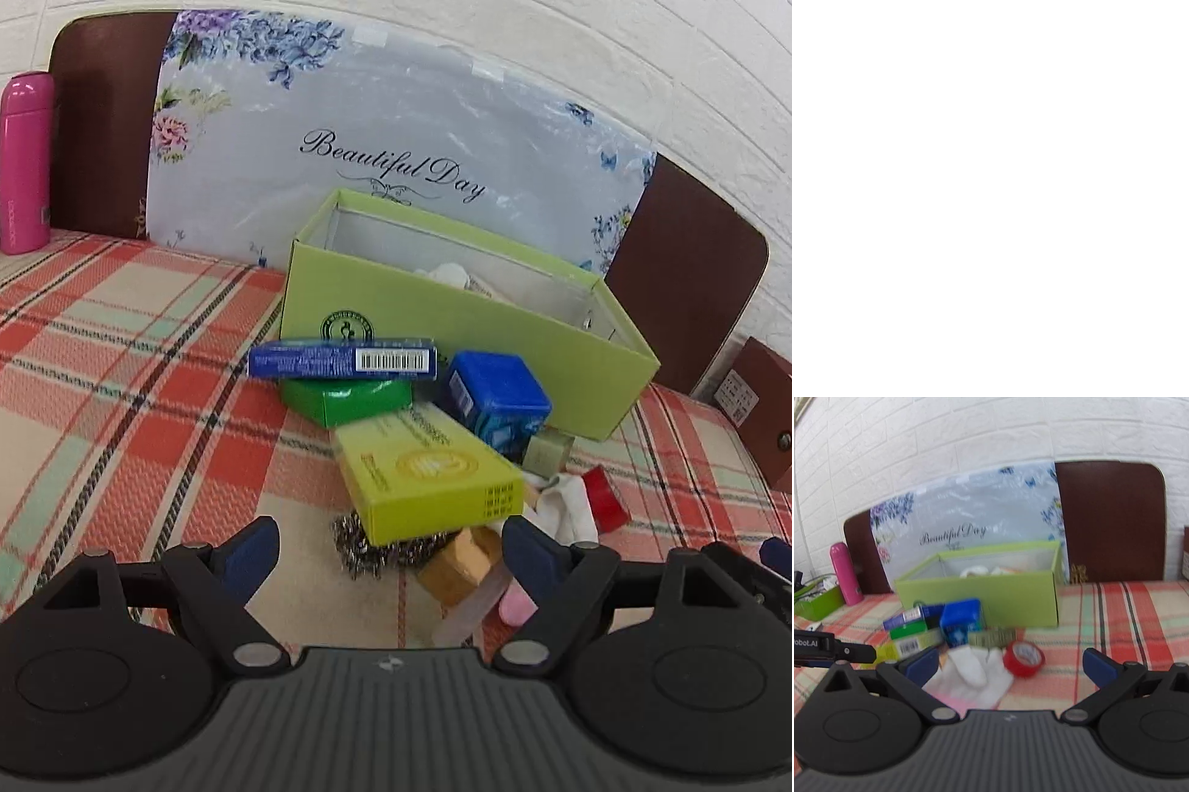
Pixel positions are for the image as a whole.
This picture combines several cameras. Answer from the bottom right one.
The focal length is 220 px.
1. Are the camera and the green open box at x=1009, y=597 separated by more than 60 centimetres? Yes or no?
no
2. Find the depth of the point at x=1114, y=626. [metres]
approx. 0.286 metres
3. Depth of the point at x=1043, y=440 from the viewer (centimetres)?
approx. 35.5 centimetres
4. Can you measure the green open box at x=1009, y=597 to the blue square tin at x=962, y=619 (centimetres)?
approx. 7.2 centimetres
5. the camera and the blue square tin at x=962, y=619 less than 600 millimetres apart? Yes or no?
yes
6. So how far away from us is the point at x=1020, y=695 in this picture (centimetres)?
approx. 22.7 centimetres
